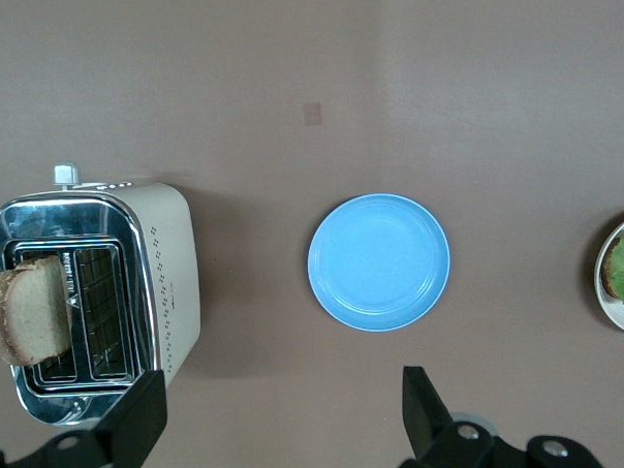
To keep clear of the toaster, should the operator jog the gripper to the right or left, as seen in the camera image?
[A] left [B] right
=> B
If a grasp were aimed at the exact centre of this view, on which side of the gripper would the toaster be, right or left?
[A] right [B] left
=> B
